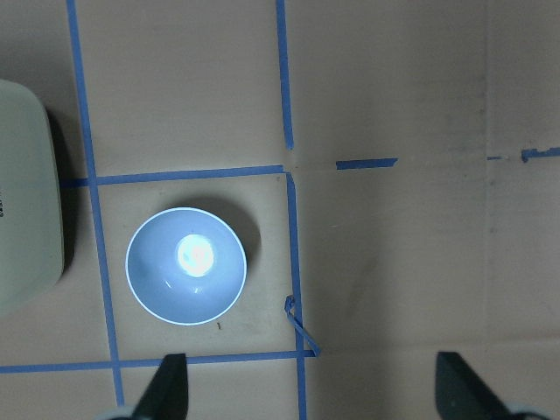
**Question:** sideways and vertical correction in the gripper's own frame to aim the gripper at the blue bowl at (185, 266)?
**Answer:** left: 13.3 cm, down: 4.8 cm

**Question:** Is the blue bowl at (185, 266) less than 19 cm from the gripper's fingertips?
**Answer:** no

